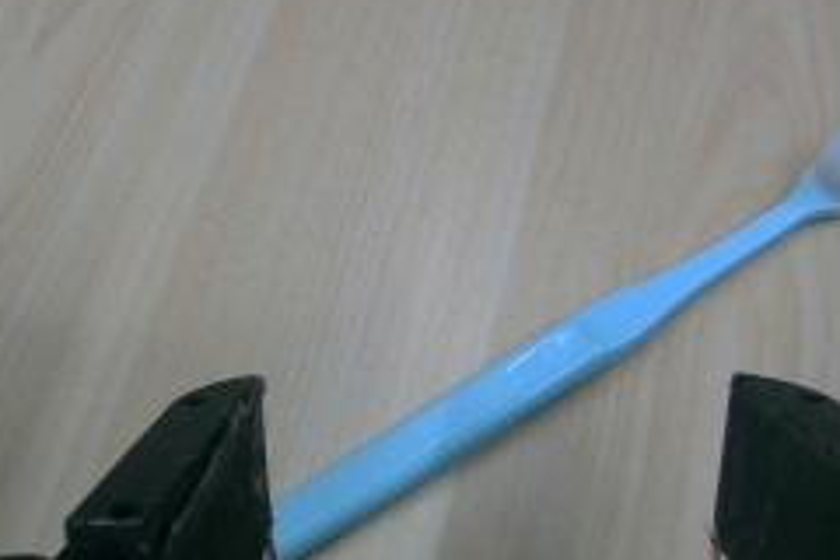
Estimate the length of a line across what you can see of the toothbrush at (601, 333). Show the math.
Physical size ≈ 1.2 cm
Edges: (586, 309), (618, 358)
Apparent size = sqrt((618 - 586)^2 + (358 - 309)^2) = 59 px
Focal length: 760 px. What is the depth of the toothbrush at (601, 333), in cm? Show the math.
Distance = focal length * physical size / apparent size = 760 * 1.2 / 59 = 15.5 cm
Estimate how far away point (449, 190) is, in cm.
17.6
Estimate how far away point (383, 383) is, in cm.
16.3
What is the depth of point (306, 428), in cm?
16.2
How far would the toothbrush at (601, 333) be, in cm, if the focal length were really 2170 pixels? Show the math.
Distance = focal length * physical size / apparent size = 2170 * 1.2 / 59 = 44.1 cm
